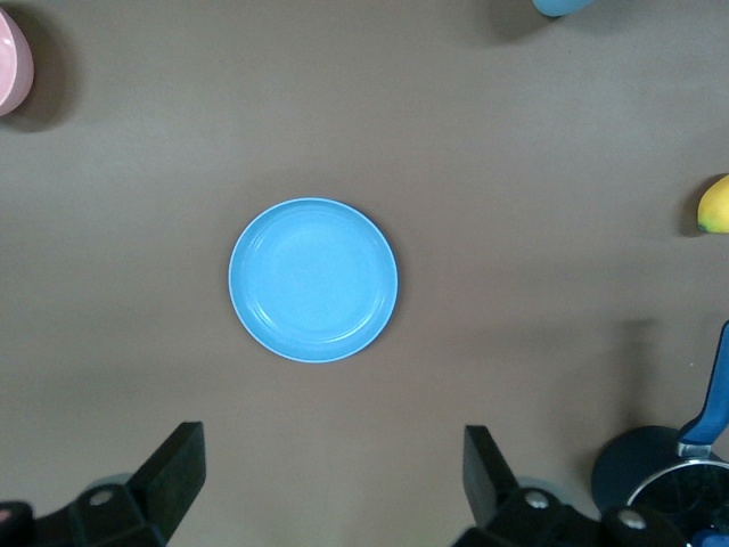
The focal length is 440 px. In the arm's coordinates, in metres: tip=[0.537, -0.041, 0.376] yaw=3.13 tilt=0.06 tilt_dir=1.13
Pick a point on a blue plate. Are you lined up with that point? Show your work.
Blue plate: at (313, 280)
Spot straight below the gripper: (363, 270)
Gap right in the image ≈ -0.062 m
Gap up in the image ≈ -0.013 m
Image right, in the arm's axes = (cos(yaw), sin(yaw)) = (cos(3.13), sin(3.13)) = (-1.000, 0.012)
Image up, in the arm's axes = (-sin(yaw), cos(yaw)) = (-0.012, -1.000)
Move = gap right × image right + gap up × image up = -0.062 × (-1.000, 0.012) + (-0.013) × (-0.012, -1.000) = (0.062, 0.012) m
Target = tip + move = (0.537, -0.041) + (0.062, 0.012) = (0.599, -0.029) m
Length of the move = √(0.062² + 0.012²) = 0.063 m
Lined up (within 0.02 m)? 0.063 ≥ 0.02, so no
